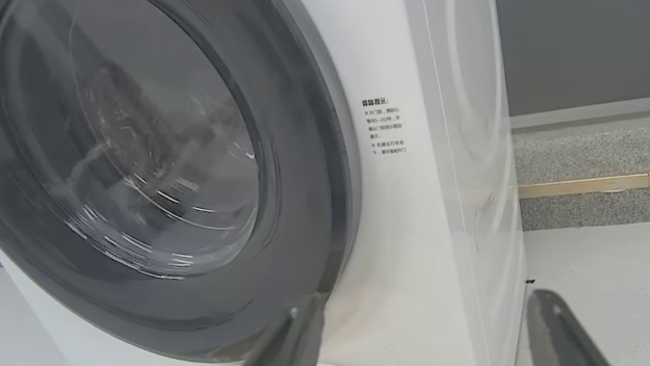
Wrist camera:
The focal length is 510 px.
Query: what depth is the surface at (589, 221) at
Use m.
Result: 1.071m
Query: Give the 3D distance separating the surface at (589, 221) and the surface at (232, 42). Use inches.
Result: 36.7in
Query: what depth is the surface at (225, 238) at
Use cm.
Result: 57.7cm
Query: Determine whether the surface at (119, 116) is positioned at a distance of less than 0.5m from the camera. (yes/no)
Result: no
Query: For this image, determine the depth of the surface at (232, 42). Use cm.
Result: 44.1cm
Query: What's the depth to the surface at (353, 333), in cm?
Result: 56.1cm
